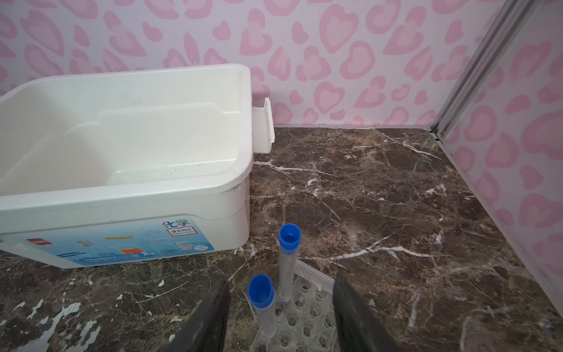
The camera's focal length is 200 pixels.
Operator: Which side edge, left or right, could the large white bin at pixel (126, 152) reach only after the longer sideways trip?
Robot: right
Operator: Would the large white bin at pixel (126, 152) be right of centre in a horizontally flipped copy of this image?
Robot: yes
